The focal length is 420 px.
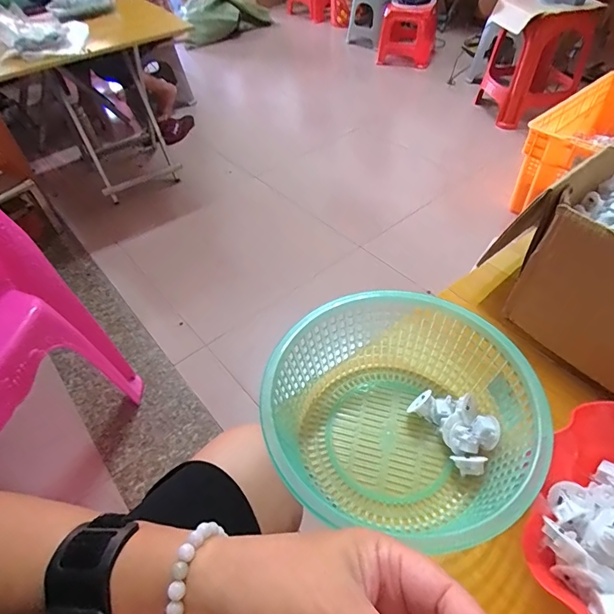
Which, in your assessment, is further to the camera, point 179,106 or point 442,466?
point 179,106

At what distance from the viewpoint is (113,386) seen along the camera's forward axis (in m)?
1.087

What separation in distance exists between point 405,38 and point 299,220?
51.17 inches

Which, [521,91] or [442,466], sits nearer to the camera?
[442,466]

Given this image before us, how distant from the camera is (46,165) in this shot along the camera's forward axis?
6.158 ft

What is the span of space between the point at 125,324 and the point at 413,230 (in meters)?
1.069

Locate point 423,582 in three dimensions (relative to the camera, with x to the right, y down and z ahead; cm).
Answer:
(5.1, 12.1, 18.4)

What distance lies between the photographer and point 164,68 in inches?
81.70

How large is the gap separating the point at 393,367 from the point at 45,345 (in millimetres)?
586

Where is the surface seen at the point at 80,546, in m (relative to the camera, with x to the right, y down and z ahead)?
(-0.113, 0.120, 0.210)

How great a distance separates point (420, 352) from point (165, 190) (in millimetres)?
1493

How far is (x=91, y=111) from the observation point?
5.779 ft

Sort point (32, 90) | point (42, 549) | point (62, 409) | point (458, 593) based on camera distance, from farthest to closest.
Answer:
point (32, 90), point (62, 409), point (42, 549), point (458, 593)

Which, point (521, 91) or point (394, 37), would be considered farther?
point (394, 37)

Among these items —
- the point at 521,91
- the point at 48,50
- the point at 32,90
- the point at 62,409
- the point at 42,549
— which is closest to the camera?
the point at 42,549

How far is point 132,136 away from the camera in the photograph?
1.972 metres

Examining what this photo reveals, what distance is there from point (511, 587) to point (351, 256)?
1.236 meters

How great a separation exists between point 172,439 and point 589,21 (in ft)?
6.982

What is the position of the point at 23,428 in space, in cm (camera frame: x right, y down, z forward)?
(-54.4, 23.3, 80.5)

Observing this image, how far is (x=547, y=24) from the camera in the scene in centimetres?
161.6

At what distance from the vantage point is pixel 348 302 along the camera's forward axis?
17.01 inches

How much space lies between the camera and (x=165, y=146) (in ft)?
5.395

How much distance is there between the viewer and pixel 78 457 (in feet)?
2.948
